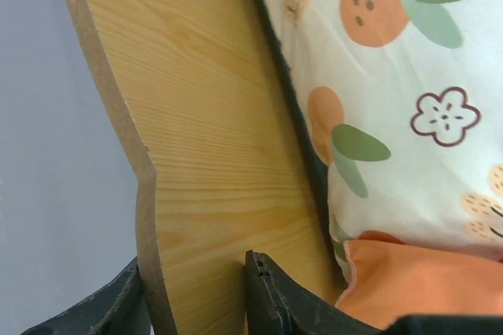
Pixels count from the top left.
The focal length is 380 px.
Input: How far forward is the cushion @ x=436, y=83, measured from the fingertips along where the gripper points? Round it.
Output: 0.06 m
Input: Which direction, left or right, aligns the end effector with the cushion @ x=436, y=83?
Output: Right
